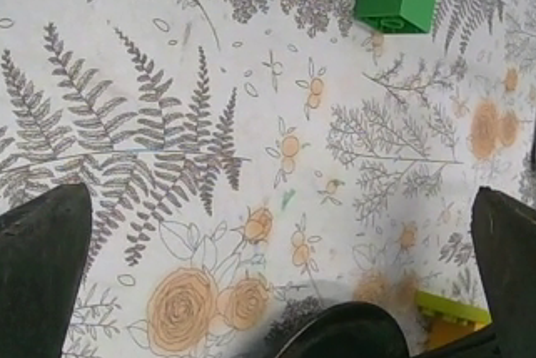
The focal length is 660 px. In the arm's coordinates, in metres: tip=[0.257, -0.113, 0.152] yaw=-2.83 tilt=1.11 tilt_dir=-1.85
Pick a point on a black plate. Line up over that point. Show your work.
Black plate: at (354, 342)
Where the gripper would land: (14, 161)
Offset right in the image: about 0.192 m
Offset up in the image: about -0.115 m
Image right, in the arm's axes = (cos(yaw), sin(yaw)) = (cos(-2.83), sin(-2.83)) = (-0.952, -0.307)
Image up, in the arm's axes = (-sin(yaw), cos(yaw)) = (0.307, -0.952)
Move = offset right * image right + offset up * image up = 0.192 * (-0.952, -0.307) + (-0.115) * (0.307, -0.952) = (-0.218, 0.051) m
Target = tip + move = (0.257, -0.113) + (-0.218, 0.051) = (0.039, -0.062) m
Length of the move = sqrt((-0.218)^2 + 0.051^2) = 0.224 m
Lined up to begin with (within 0.02 m)? 0.224 >= 0.02, so no
